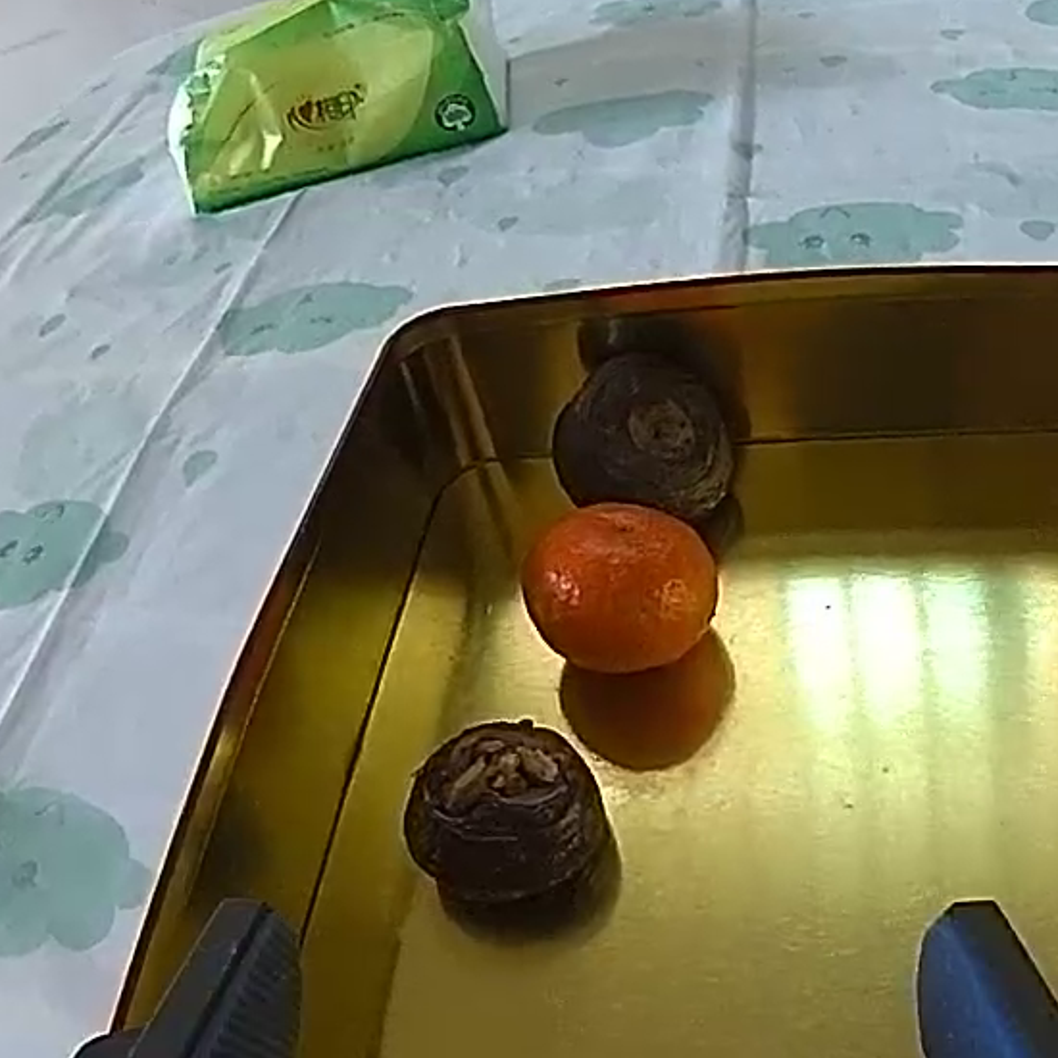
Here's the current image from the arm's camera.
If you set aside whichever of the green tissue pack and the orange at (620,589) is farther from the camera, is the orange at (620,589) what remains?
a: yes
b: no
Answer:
a
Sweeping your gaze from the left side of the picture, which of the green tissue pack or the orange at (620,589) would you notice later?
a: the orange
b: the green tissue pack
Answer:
a
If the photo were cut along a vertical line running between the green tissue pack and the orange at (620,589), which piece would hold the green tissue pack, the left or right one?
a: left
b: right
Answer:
a
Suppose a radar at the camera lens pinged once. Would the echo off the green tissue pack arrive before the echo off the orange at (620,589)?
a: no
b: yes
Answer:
a
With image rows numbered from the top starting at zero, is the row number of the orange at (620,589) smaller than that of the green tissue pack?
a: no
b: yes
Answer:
a
